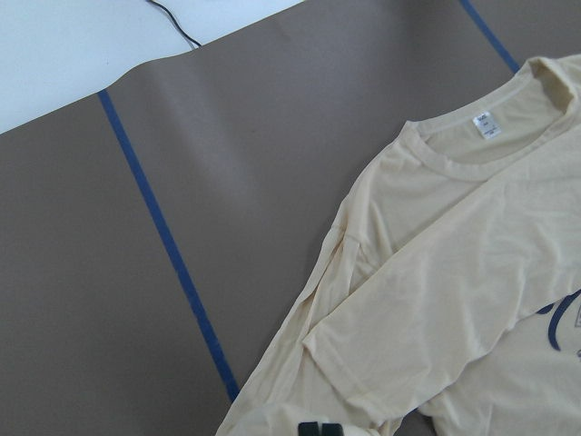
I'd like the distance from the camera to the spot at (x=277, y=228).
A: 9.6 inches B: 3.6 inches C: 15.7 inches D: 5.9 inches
C
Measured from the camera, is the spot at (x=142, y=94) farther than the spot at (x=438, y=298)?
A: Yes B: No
A
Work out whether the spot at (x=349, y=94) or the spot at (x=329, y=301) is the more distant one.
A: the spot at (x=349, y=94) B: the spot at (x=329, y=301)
A
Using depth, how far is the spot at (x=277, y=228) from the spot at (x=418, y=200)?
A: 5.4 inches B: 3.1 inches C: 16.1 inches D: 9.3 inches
A
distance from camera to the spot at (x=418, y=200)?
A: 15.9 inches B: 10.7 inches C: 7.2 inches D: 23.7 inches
A
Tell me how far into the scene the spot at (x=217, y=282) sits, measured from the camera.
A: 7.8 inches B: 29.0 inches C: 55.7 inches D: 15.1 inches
D
